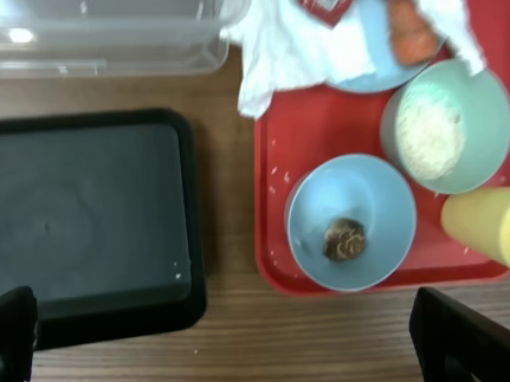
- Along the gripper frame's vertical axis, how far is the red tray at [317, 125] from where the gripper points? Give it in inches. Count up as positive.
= -2.0
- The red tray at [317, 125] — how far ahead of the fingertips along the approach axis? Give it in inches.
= 10.9
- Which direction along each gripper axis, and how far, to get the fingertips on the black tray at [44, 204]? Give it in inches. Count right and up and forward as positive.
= -6.2, -3.9, 8.3
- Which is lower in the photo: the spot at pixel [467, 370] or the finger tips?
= The spot at pixel [467, 370]
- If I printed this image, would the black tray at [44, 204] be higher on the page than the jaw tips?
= Yes
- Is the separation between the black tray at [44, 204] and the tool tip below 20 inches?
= Yes
